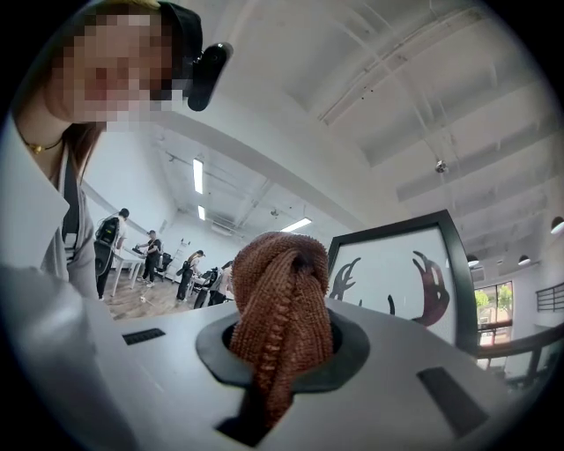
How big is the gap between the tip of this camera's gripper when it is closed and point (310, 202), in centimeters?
136.5

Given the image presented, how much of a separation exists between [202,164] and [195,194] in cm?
281.0

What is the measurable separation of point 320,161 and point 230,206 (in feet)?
14.319

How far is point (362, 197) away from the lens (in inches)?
65.47

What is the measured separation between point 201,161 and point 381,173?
365.8cm

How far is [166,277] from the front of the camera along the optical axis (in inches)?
194.14

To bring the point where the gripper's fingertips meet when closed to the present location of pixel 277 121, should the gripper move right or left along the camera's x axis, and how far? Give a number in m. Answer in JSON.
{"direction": "left", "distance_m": 0.084}

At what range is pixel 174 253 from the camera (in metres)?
5.321

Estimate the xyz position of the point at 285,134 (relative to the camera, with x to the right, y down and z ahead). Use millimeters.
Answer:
(-6, -957, 1194)

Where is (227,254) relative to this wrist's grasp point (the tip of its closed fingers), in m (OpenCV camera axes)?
(-3.014, 1.299, 6.486)

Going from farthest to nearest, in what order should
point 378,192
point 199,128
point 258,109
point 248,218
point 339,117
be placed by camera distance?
1. point 248,218
2. point 378,192
3. point 339,117
4. point 258,109
5. point 199,128

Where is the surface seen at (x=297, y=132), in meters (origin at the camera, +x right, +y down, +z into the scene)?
(0.131, -1.071, 1.303)

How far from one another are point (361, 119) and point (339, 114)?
0.427 metres

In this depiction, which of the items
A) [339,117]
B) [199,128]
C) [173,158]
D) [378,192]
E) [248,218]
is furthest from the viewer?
[248,218]

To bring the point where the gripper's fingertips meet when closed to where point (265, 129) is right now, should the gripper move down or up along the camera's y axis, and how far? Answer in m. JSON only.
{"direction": "up", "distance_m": 0.994}

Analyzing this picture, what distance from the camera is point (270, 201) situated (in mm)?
4239

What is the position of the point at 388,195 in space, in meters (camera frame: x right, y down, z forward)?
(2.183, -0.709, 2.399)

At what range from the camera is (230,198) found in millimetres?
4411

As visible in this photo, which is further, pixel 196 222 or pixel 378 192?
pixel 196 222

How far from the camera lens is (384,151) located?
190.0cm

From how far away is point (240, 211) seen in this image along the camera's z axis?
5.150m

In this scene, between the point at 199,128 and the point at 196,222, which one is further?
the point at 196,222

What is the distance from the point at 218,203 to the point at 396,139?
221.95 inches

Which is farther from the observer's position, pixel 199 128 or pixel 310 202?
pixel 310 202

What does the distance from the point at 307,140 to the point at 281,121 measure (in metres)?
0.350

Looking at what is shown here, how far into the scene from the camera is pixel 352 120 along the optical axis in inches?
64.24

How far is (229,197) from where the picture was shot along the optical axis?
173.02 inches
